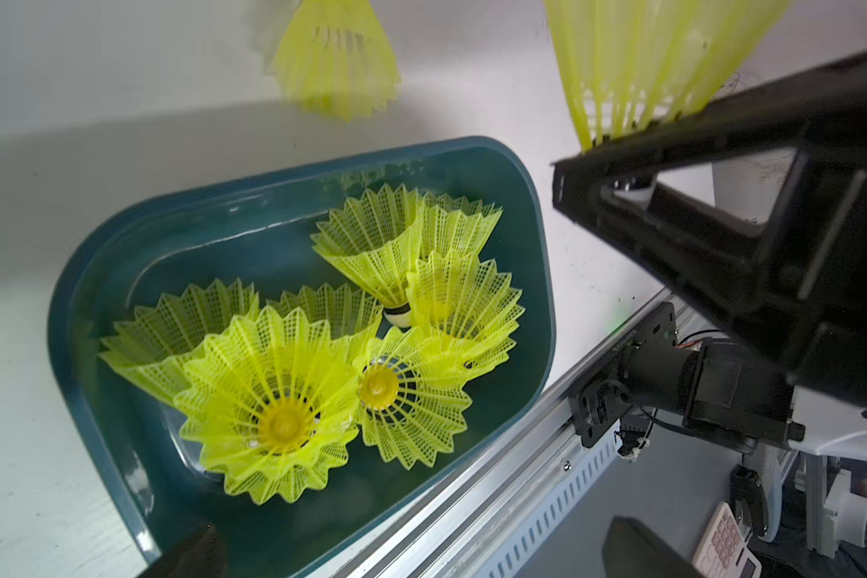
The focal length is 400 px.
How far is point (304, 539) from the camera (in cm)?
19.7
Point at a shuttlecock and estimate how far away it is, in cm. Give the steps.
Location: (154, 341)
Opposite edges: (128, 380), (220, 281)
Span in pixels = sqrt((220 - 128)^2 + (380 - 281)^2) = 135 px
Real span ≈ 6.4 cm
Distance = focal length * real span / span in pixels = 400 * 6.4 / 135 = 19.0 cm
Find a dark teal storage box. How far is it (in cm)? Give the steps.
Location: (230, 230)
Opposite edges: (76, 425), (553, 321)
Span in pixels = sqrt((553 - 76)^2 + (425 - 321)^2) = 488 px
Real span ≈ 24.7 cm
Distance = focal length * real span / span in pixels = 400 * 24.7 / 488 = 20.2 cm
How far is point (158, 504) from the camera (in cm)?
16.7
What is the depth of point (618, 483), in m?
0.464
